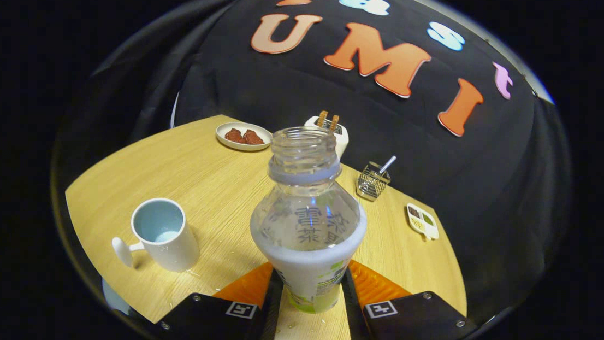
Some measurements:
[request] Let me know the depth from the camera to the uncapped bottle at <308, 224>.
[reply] 2.9 inches
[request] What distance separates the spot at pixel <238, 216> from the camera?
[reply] 12.5 inches
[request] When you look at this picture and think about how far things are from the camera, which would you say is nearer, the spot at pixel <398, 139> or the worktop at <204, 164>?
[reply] The worktop at <204, 164>
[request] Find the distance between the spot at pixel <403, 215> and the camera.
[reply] 19.9 inches
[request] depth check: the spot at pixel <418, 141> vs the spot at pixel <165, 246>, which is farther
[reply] The spot at pixel <418, 141>
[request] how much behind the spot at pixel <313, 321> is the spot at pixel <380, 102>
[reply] 15.0 inches
